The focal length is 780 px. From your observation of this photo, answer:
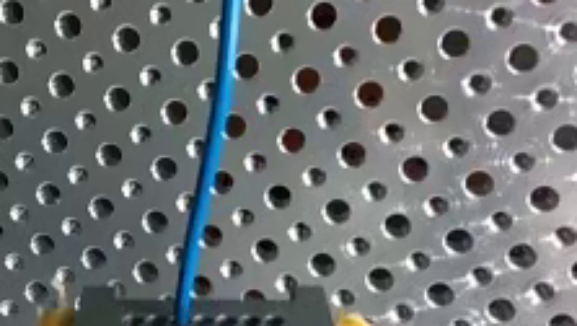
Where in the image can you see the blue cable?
(216,128)

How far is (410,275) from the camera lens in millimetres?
269

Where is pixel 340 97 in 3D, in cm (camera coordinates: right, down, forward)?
(1.6, -2.1, 25.5)

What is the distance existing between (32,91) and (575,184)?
0.588 feet

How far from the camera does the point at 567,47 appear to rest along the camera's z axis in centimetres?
24.6

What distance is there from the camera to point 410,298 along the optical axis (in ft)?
0.89

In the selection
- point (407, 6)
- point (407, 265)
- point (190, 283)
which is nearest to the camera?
point (190, 283)

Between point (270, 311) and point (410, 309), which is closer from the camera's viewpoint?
point (270, 311)

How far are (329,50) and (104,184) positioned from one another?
90 millimetres

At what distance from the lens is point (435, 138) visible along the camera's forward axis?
0.839 ft

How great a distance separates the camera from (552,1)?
0.24 m

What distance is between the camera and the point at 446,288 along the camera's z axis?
273 mm

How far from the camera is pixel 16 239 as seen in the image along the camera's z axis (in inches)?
10.94

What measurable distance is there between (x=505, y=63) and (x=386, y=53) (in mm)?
35

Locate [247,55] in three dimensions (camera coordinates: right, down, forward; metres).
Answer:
(-0.014, -0.035, 0.258)

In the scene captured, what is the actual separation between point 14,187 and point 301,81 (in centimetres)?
10.9

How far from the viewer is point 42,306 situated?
0.28 m

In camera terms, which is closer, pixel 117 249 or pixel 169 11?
pixel 169 11
